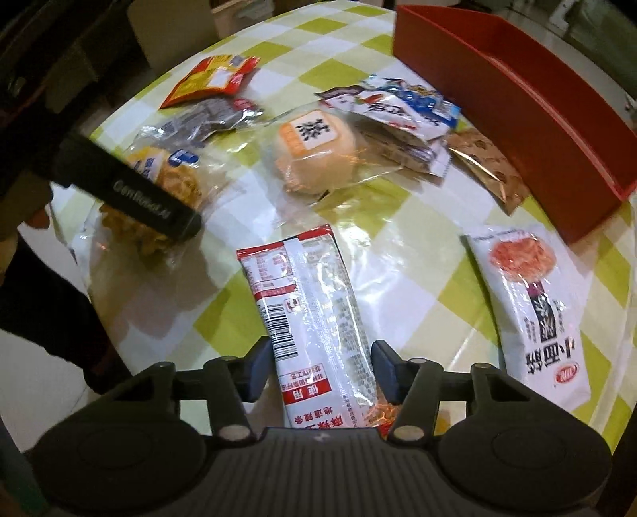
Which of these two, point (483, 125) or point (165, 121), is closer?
point (483, 125)

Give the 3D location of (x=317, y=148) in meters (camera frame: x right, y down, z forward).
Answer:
(-0.002, -0.077, 0.167)

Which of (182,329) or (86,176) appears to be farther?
(182,329)

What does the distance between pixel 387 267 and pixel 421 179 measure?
77 millimetres

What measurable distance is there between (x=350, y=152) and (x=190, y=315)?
5.63 inches

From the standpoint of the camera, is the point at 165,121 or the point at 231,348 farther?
the point at 165,121

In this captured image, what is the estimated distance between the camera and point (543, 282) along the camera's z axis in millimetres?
148

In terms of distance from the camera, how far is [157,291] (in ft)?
0.590

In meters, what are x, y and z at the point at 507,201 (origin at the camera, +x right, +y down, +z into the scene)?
(0.139, -0.057, 0.185)

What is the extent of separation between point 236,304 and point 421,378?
0.126m

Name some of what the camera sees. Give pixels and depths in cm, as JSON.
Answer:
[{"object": "steamed cake", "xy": [314, 151], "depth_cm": 16.7}, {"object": "checked tablecloth", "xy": [417, 255], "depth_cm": 18.1}, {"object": "red-and-white stick pack", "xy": [306, 314], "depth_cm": 14.7}, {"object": "red box", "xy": [517, 131], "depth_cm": 17.6}, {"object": "white noodle-print pouch", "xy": [529, 318], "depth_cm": 14.0}]

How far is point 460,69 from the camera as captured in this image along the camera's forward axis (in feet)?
0.637

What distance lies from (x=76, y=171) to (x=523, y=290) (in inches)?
9.23

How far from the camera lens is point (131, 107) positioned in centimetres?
25.9

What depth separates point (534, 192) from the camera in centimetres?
19.0

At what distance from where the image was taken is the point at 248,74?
258mm

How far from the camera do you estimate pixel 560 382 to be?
0.418 ft

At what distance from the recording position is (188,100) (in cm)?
24.0
